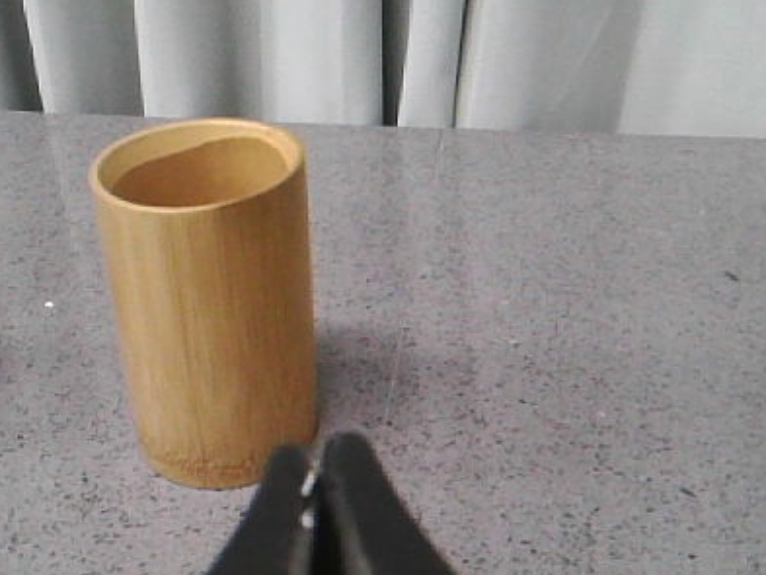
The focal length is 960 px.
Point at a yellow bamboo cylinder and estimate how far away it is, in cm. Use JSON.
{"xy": [205, 381], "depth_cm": 35.5}
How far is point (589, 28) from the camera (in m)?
0.675
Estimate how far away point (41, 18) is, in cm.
73.0
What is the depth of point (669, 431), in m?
0.408
